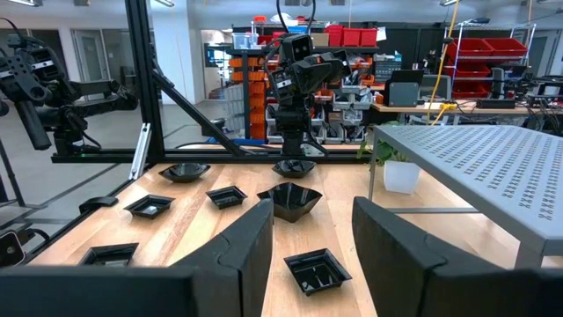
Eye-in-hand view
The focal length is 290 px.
Input: How big is the gap between the gripper tips and the glossy black mini plate seen at <319, 273>? In mm, please. Tell me briefly.
Output: It's 265 millimeters.
